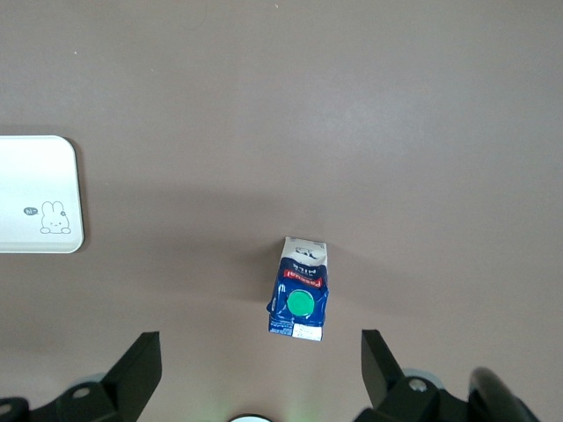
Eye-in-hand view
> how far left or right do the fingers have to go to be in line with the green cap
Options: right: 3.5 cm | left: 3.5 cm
right: 3.5 cm
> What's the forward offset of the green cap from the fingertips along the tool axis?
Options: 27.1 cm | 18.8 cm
27.1 cm
